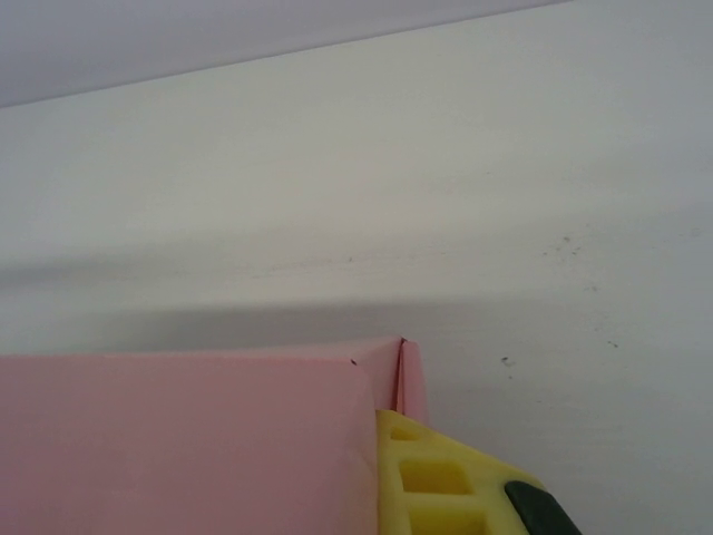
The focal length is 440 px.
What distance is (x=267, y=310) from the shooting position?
0.224 m

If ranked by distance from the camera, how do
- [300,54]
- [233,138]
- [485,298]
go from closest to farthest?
[485,298] → [233,138] → [300,54]

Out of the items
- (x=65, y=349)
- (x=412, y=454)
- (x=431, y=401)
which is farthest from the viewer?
(x=65, y=349)

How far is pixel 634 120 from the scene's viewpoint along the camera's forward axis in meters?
0.254

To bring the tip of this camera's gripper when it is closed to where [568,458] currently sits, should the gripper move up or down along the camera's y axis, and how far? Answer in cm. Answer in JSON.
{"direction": "down", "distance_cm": 3.3}

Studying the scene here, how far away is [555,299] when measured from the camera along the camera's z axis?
19.4 centimetres

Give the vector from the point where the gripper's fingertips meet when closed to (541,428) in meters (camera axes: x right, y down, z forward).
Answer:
(0.068, 0.025, 0.068)

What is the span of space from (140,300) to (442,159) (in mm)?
198

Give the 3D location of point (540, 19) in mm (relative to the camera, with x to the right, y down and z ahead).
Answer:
(149, -203, 353)

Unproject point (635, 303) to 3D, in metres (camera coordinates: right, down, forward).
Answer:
(0.118, 0.016, 0.184)

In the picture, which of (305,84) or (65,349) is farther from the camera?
(305,84)

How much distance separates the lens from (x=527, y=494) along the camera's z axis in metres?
0.061

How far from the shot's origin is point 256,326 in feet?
0.720

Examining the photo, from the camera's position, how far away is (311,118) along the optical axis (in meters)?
0.332

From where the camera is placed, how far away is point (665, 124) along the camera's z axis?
0.247 m

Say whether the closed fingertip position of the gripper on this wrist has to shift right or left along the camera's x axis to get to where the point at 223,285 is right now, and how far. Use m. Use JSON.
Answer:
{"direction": "left", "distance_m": 0.076}

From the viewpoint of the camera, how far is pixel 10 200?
0.354 meters

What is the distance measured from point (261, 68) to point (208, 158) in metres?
0.133

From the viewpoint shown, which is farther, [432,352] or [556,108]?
[556,108]

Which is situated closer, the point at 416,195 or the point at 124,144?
the point at 416,195

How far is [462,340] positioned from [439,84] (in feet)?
0.707

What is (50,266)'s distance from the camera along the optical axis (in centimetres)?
28.7

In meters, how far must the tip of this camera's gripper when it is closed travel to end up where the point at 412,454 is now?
0.022

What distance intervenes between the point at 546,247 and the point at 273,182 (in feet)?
0.575

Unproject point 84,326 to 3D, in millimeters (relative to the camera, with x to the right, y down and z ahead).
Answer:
(-157, 33, 246)

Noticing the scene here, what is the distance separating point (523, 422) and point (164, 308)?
0.625 ft

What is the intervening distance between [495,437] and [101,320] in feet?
0.710
